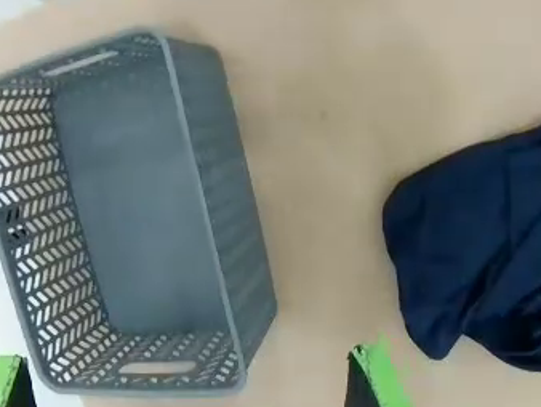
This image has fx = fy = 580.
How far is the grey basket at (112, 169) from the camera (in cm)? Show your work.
Real size ~ 24.6 cm
Edges: (1, 257), (252, 194)
Apparent size = sqrt((252 - 1)**2 + (257 - 194)**2) = 259 px
Depth = focal length * real size / apparent size = 580 * 24.6 / 259 = 55.1 cm
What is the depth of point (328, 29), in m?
0.49
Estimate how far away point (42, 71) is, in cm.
48.1
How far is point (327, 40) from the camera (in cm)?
49.4
